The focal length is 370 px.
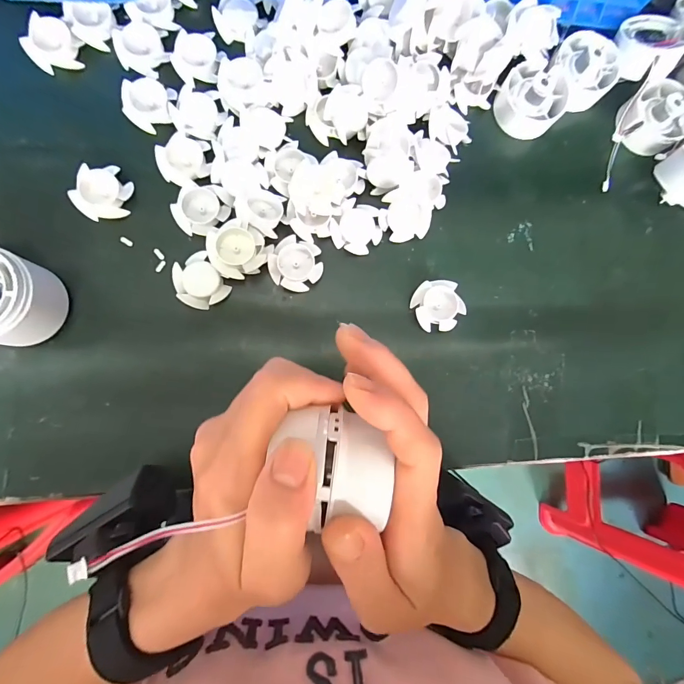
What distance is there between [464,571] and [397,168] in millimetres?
274

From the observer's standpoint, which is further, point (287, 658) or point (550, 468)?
point (550, 468)

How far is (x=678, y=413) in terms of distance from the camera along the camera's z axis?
1.040 feet

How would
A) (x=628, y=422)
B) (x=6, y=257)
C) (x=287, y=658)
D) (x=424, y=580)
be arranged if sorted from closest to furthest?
(x=424, y=580), (x=287, y=658), (x=6, y=257), (x=628, y=422)

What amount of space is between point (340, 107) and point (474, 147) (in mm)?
120

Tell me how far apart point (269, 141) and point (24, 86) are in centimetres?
18.9

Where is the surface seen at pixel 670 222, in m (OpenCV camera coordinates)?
(0.290, -0.106, 0.330)

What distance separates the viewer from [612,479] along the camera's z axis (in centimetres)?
110.6

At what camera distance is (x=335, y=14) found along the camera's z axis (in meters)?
0.29

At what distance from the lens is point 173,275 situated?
0.28 metres

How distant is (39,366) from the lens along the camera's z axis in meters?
0.27

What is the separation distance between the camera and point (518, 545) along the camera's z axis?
103.6cm

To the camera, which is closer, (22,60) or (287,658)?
(287,658)

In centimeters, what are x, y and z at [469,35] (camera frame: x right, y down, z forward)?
(9.8, -23.7, 28.8)

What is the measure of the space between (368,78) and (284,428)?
0.27 metres

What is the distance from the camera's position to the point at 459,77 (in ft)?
1.01

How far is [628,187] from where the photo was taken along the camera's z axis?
0.33 metres

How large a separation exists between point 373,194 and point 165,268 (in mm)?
175

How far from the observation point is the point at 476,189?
0.31m

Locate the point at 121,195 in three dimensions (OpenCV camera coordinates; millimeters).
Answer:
(-164, -109, 277)

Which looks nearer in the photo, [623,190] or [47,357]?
[47,357]

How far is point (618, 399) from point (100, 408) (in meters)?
0.41

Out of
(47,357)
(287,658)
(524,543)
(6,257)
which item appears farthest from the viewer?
(524,543)
